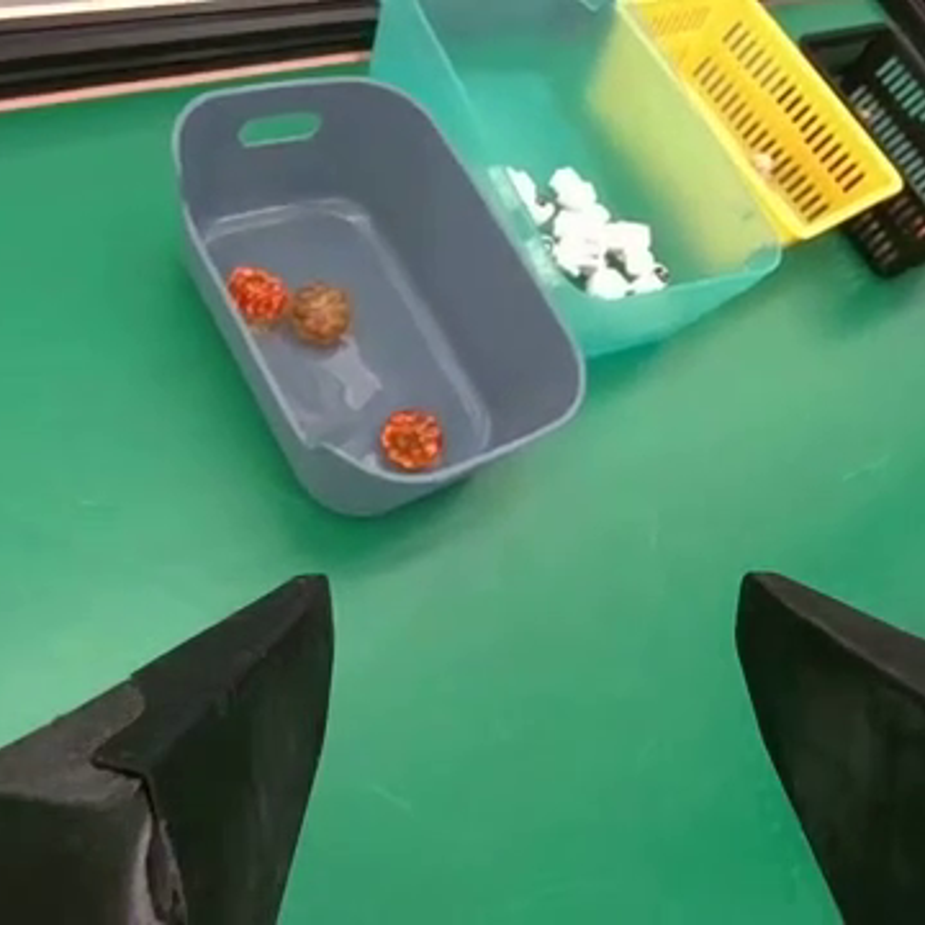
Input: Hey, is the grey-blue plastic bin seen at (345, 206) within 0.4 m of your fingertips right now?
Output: Yes
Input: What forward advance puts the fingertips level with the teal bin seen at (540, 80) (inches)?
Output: 15.5 in
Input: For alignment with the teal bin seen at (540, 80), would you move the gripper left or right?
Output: Right
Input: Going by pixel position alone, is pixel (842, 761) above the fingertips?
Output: No
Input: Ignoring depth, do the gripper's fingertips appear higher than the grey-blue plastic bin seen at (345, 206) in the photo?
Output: No
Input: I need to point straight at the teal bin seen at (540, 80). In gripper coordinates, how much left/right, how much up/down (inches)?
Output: Right 1.3 in, then up 4.0 in
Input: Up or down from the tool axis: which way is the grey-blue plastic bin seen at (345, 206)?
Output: Up
